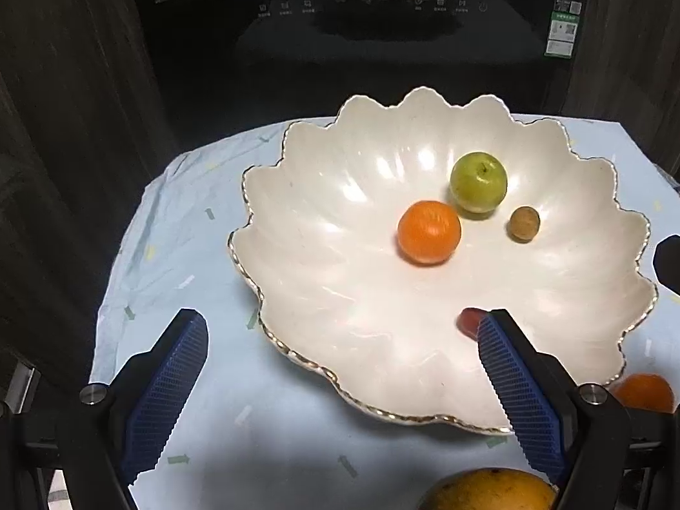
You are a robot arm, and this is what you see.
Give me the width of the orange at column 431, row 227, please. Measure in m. Somewhere near 0.05 m.
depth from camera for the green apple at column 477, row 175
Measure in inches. Approximately 11 in.
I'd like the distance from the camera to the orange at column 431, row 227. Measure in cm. It's roughly 27 cm from the lens.
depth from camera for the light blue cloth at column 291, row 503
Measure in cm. The camera is 17 cm from the light blue cloth at column 291, row 503.
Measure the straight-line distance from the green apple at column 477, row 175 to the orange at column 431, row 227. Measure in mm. About 61 mm apart.
